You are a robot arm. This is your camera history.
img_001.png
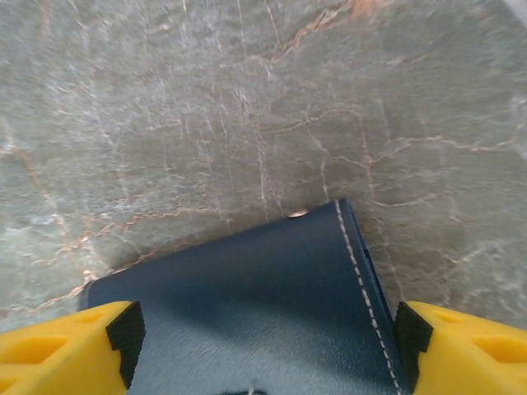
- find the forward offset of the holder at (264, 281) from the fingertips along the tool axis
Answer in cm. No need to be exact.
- 1 centimeter
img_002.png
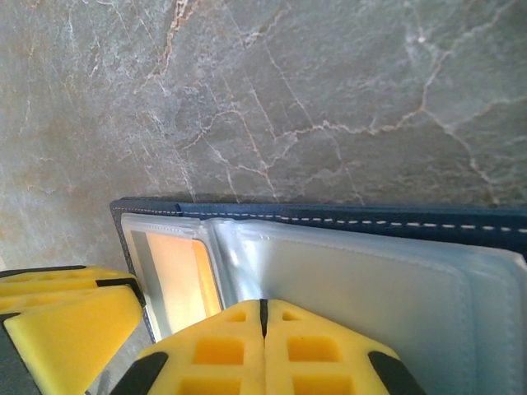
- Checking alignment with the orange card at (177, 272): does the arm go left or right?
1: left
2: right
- 1: left
